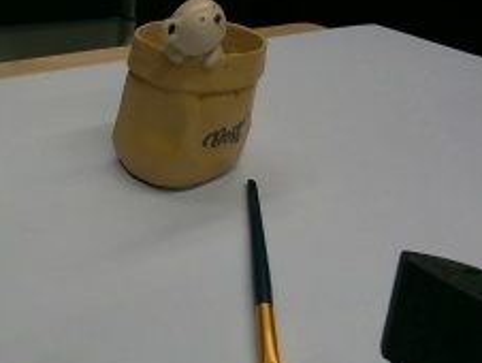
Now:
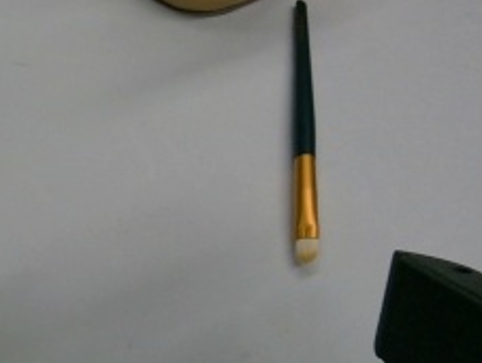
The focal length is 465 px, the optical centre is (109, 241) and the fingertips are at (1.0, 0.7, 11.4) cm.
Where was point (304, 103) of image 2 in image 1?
[260, 259]
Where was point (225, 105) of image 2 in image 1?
[195, 263]
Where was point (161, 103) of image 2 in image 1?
[141, 261]
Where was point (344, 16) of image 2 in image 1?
[286, 190]
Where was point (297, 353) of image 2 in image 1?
out of view
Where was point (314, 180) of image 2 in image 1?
[273, 324]
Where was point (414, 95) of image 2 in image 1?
[350, 252]
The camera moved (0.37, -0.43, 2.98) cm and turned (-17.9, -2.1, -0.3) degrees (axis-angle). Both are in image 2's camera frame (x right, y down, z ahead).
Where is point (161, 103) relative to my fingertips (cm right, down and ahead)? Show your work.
In image 1: (141, 261)
Lens distortion: small
With the camera's turn undone = (141, 261) rotated by (17.9, 2.1, 0.3) degrees = (160, 113)
Parallax in y = 113 - 103 = 10 px
Pixels from centre = 113 - 241 = -128 px
Depth = (focal length * move down - pixels from centre * move ahead) / parallax = (465 * (-0.43) - (-128) * 2.98) / 10 = (-199.95 - (-381.44)) / 10 = 181.49 / 10 = 18.1 cm
Right of the camera = (x - centre x) * depth / focal length = (161 - 109) * 18.1 / 465 = 2.0 cm
Down from the camera = (y - centre y) * depth / focal length = (103 - 241) * 18.1 / 465 = -5.4 cm
From the fingertips = (right, down, depth) - fingertips = (2.0, -5.4, 18.1) - (1.0, 0.7, 11.4) = (1.0, -6.1, 6.7) cm
Is that point where the fingertips would close? no
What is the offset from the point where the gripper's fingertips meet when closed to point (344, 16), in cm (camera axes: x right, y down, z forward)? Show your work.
In image 1: (286, 190)
Lens distortion: small
With the camera's turn undone = (286, 190) rotated by (17.9, 2.1, 0.3) degrees = (324, 31)
Parallax in x = 324 - 344 = -20 px
Pixels from centre = 324 - 109 = 215 px
Depth = (focal length * move right - pixels from centre * move ahead) / parallax = (465 * 0.37 - 215 * 2.98) / (-20) = (172.05 - 640.7) / (-20) = -468.65 / (-20) = 23.4 cm
Right of the camera ~ 12.0 cm
Down from the camera ~ -11.5 cm
From the fingertips = (right, down, depth) - fingertips = (12.0, -11.5, 23.4) - (1.0, 0.7, 11.4) = (11.0, -12.2, 12.0) cm
Is that point where the fingertips would close? no
